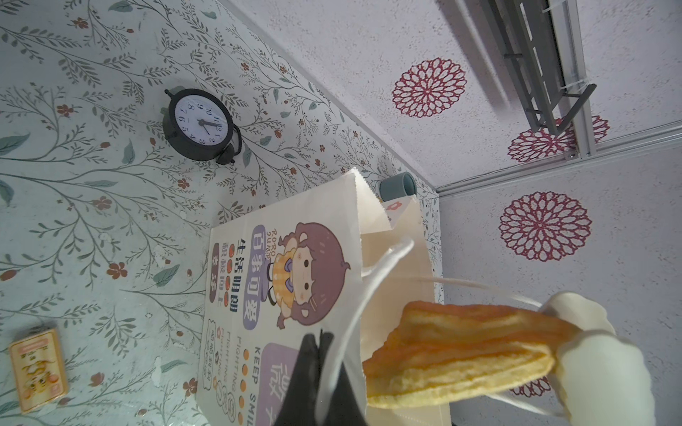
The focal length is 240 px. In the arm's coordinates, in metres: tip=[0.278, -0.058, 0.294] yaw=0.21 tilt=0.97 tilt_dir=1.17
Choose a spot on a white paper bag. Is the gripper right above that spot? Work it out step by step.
White paper bag: pixel (295, 277)
Where the gripper would land: (319, 348)
Gap right in the picture ≈ 0.012 m (measured parallel to the ground, though from here the point appears left of the landing spot)
Gap up in the picture ≈ 0.026 m
Picture right, in the arm's axes = (cos(yaw), sin(yaw)) = (cos(0.21), sin(0.21)) = (0.978, 0.208)
Picture up, in the arm's axes = (-sin(yaw), cos(yaw)) = (-0.208, 0.978)
Move = gap right × picture right + gap up × picture up = 0.012 × (0.978, 0.208) + 0.026 × (-0.208, 0.978) = (0.006, 0.028) m
Goal = tip + move = (0.278, -0.058) + (0.006, 0.028) = (0.284, -0.030) m
Distance to move = √(0.006² + 0.028²) = 0.029 m
Lined up (within 0.02 m)? 0.029 ≥ 0.02, so no
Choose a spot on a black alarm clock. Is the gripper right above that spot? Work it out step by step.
Black alarm clock: pixel (200, 125)
Where the gripper would land: (319, 348)
Gap right in the picture ≈ -0.004 m
Gap up in the picture ≈ 0.229 m
Picture right, in the arm's axes = (cos(yaw), sin(yaw)) = (cos(0.21), sin(0.21)) = (0.978, 0.208)
Picture up, in the arm's axes = (-sin(yaw), cos(yaw)) = (-0.208, 0.978)
Move = gap right × picture right + gap up × picture up = -0.004 × (0.978, 0.208) + 0.229 × (-0.208, 0.978) = (-0.052, 0.223) m
Goal = tip + move = (0.278, -0.058) + (-0.052, 0.223) = (0.226, 0.165) m
Distance to move = √((-0.052)² + 0.223²) = 0.229 m
Lined up (within 0.02 m)? 0.229 ≥ 0.02, so no
